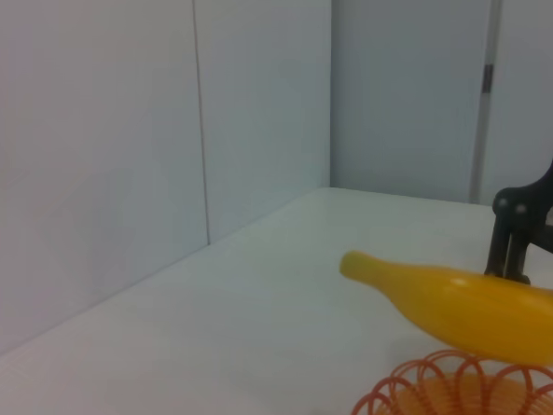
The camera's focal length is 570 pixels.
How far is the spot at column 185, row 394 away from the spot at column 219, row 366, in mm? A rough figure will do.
43 millimeters.
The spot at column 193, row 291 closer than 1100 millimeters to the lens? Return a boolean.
True
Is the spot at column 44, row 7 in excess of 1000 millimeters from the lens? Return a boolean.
False
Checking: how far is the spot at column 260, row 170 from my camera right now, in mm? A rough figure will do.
812 millimeters.
